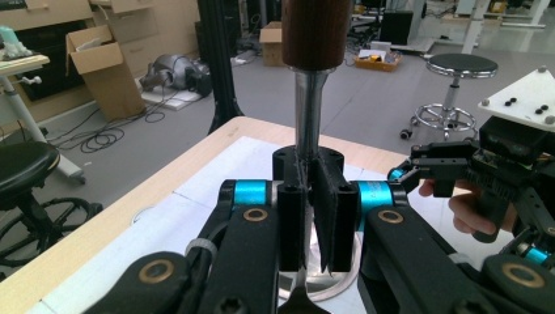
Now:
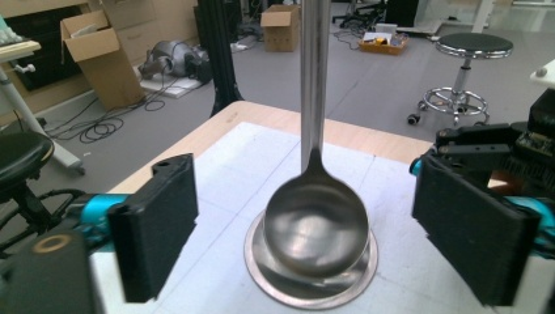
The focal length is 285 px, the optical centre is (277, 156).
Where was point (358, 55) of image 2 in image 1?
[353, 71]
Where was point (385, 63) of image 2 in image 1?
[379, 79]
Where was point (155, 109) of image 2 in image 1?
[155, 120]
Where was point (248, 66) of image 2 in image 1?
[247, 80]
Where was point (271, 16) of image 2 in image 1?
[270, 32]
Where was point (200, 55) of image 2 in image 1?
[201, 69]
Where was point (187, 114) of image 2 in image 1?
[187, 126]
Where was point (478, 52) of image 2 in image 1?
[465, 72]
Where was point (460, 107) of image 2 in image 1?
[450, 123]
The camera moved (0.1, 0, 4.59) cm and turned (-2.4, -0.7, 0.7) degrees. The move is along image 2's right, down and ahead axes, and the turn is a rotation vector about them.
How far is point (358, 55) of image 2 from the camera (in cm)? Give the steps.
In image 1: (353, 71)
Lens distortion: small
With the camera's turn undone = (353, 71) rotated by (2.4, 0.7, -0.7) degrees = (357, 57)
Parallax in y = 57 − 55 = 2 px, too small to triangulate
Depth ≈ 260.7 cm
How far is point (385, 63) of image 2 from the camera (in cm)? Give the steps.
In image 1: (379, 79)
Lens distortion: small
With the camera's turn undone = (379, 79) rotated by (2.4, 0.7, -0.7) degrees = (383, 64)
Parallax in x = 383 − 385 = -2 px, too small to triangulate
Depth ≈ 241.6 cm
